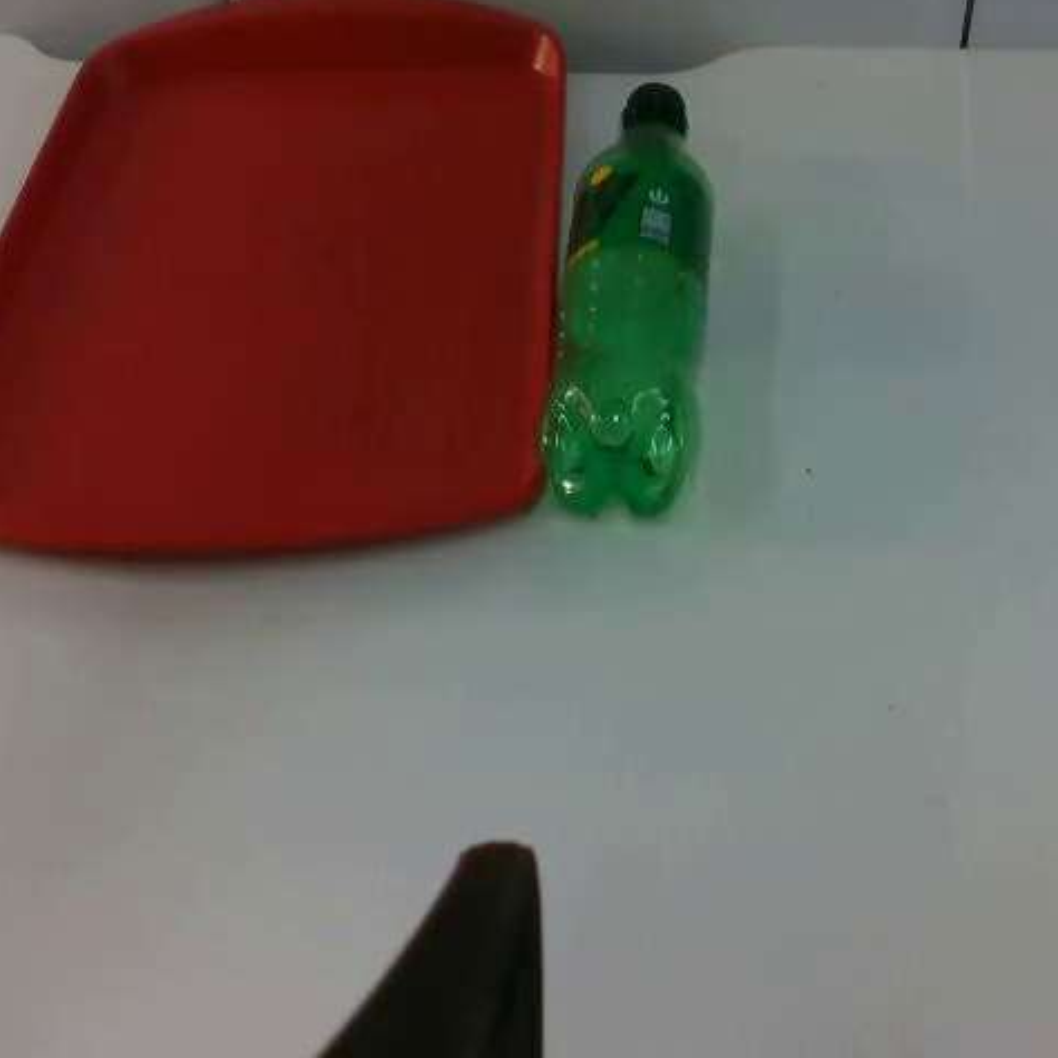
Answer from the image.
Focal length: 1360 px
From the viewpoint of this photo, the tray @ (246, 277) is 620 mm away.
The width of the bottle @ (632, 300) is 58 mm.
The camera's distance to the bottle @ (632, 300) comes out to 513 mm.
